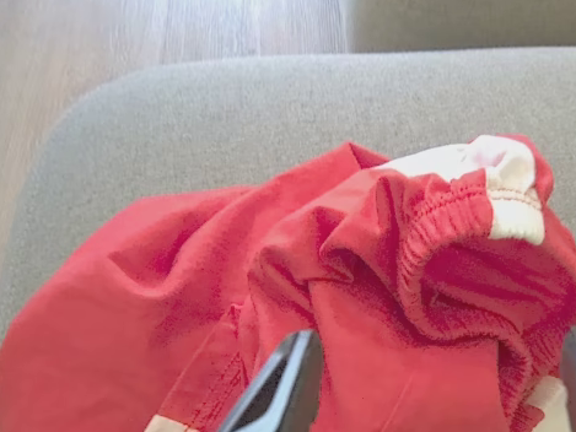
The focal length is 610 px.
Could you estimate how far the point at <101, 277> is from the camera? Roughly is fine.
251 mm
I'm trying to figure out if the point at <189, 296> or the point at <119, 135> is closer to the camera. Which?
the point at <189, 296>
Along the viewing direction, how far away is the point at <79, 33>? Roughly is fine.
1035 mm
Give the 3D distance separating the point at <189, 296> and the point at <101, 277>. Roughly is fine.
33 mm
Find the distance between the point at <251, 124> and the camera. Roughly is fine.
412 mm
Is the point at <279, 141> more in the foreground than the point at <128, 328>?
no
